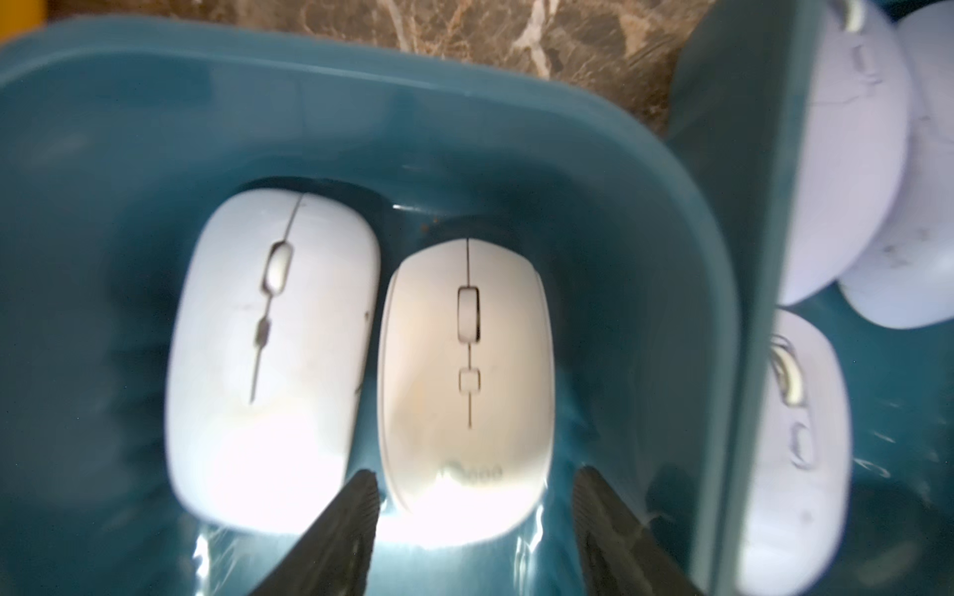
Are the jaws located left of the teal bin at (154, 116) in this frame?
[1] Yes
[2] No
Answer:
2
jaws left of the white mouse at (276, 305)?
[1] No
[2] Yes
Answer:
1
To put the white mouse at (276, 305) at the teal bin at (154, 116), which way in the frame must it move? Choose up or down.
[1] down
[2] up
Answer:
2
